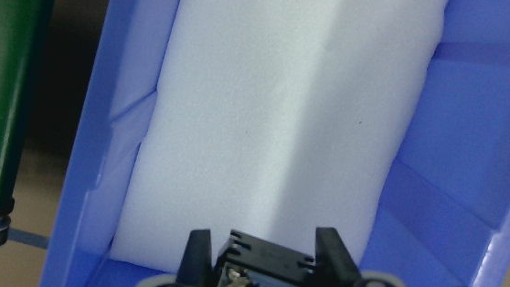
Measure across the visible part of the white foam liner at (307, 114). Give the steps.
Actual span: about 17.0 cm
Endpoints: (162, 71), (399, 142)
Apparent span = sqrt((399 - 162)^2 + (142 - 71)^2) = 247 px
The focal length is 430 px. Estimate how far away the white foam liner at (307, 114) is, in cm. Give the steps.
Depth = focal length * actual span / apparent span = 430 * 17.0 / 247 = 29.6 cm
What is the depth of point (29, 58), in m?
0.246
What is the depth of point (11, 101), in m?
0.248
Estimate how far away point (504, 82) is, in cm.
21.7
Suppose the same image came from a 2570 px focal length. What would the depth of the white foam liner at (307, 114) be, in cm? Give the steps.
Depth = focal length * actual span / apparent span = 2570 * 17.0 / 247 = 176.9 cm
